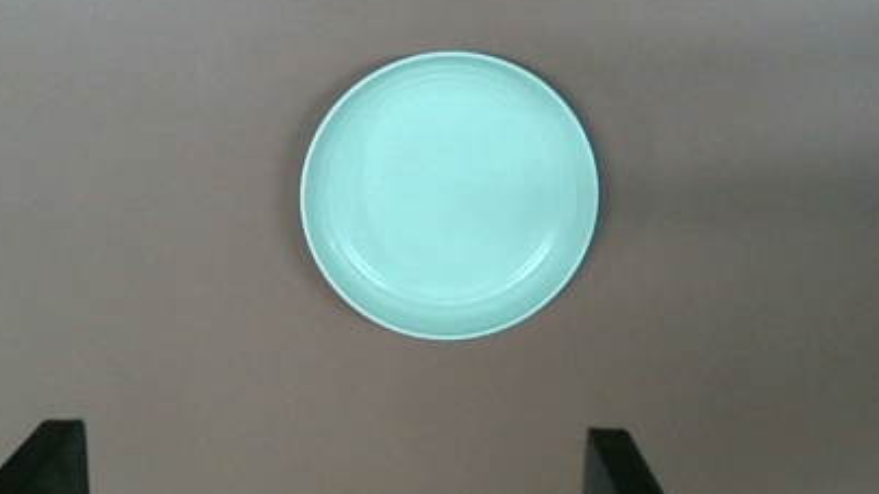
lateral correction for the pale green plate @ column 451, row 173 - right
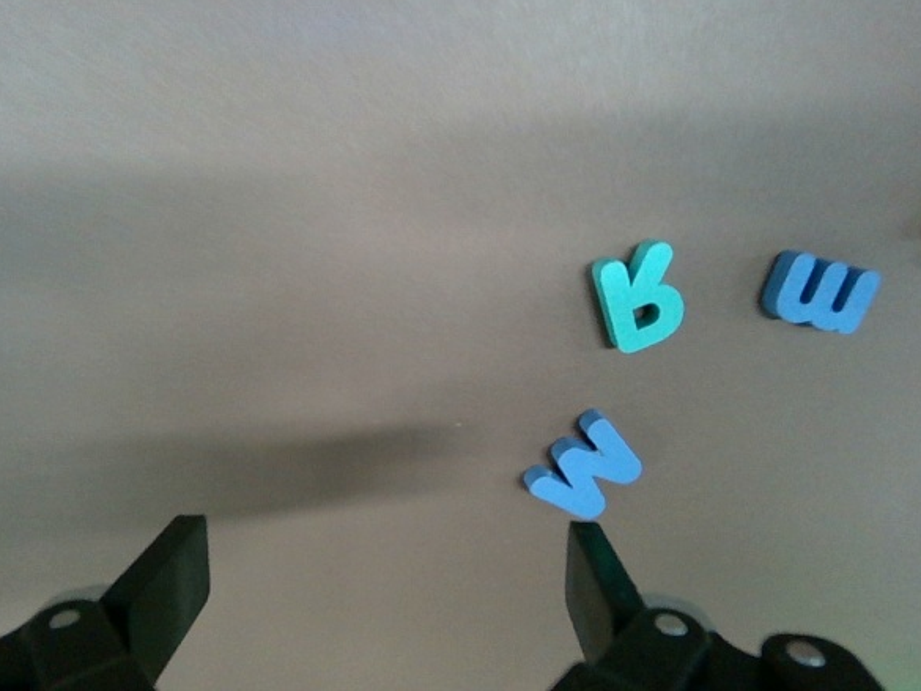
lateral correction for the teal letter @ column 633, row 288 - right
